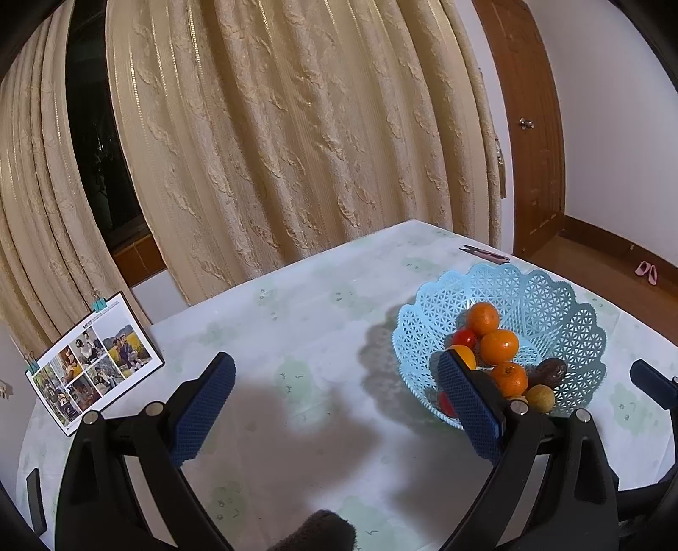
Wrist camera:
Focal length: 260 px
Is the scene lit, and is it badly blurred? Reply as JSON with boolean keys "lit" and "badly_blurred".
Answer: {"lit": true, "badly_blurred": false}
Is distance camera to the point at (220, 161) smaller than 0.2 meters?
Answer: no
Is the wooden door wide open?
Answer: No, the wooden door looks shut.
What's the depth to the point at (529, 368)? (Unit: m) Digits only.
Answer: 0.197
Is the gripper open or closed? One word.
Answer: Open
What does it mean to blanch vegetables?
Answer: Boil briefly, then cool in ice water
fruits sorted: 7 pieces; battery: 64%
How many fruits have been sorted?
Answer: 7 pieces
